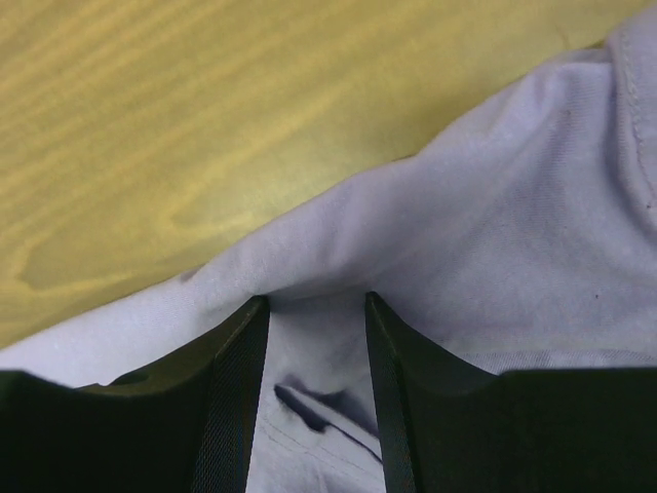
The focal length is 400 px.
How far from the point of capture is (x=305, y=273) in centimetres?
15.4

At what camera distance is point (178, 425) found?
0.06 metres

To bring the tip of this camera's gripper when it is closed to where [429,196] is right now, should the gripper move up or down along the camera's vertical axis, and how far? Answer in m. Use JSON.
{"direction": "up", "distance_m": 0.037}

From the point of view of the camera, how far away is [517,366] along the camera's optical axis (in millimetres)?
144

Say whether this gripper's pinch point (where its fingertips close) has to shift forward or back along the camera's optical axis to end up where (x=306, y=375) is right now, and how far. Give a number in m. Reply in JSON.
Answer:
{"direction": "forward", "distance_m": 0.022}

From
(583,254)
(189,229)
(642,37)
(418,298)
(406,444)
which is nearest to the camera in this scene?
(406,444)

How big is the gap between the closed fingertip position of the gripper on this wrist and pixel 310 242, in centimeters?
2.2

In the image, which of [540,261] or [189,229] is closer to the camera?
[540,261]

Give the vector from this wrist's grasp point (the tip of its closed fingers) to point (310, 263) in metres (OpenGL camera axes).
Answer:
(-0.002, 0.014, -0.003)

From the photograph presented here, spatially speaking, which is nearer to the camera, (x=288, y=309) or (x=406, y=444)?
(x=406, y=444)

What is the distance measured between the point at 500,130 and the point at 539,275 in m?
0.05

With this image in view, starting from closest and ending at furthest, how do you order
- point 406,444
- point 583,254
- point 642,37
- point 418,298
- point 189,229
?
point 406,444 → point 642,37 → point 583,254 → point 418,298 → point 189,229

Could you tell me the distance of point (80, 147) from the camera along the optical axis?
179 millimetres

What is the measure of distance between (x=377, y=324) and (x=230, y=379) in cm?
4.4

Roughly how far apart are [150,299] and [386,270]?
4.33 inches

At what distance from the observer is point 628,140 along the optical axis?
0.11 meters

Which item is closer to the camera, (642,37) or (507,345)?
(642,37)

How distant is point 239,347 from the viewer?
10.3 cm

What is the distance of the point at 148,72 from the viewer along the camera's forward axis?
0.16 m

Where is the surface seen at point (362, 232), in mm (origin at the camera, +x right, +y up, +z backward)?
(11, 6, -145)

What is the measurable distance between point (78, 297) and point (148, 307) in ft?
0.15

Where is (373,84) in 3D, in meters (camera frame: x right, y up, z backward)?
(0.014, 0.056, -0.136)

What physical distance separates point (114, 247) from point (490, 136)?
16.6 centimetres

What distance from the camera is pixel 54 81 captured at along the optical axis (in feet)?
0.57

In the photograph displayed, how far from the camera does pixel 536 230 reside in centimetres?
13.2

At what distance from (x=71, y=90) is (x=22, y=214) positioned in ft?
0.23

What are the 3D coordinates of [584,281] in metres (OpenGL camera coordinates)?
(0.084, -0.011, -0.132)
